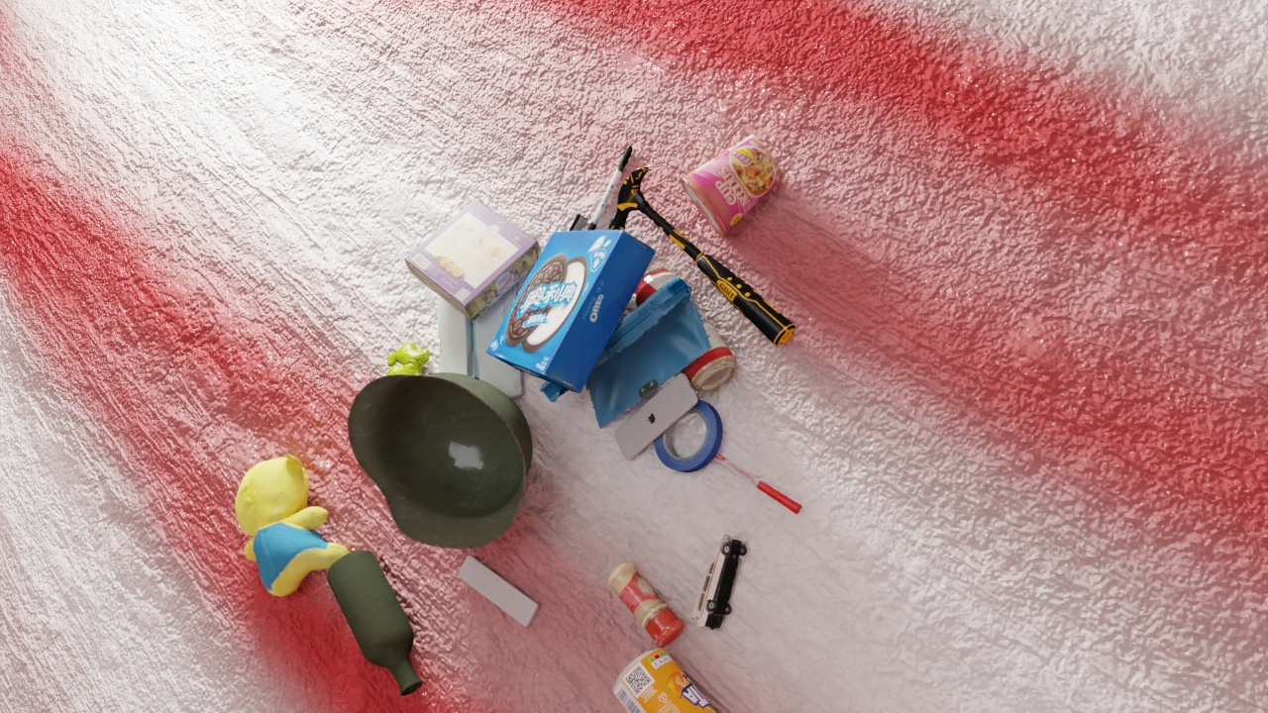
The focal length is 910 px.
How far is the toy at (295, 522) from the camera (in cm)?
135.7
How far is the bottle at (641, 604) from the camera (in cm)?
111.1
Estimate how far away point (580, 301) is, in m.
1.12
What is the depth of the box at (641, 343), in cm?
114.3
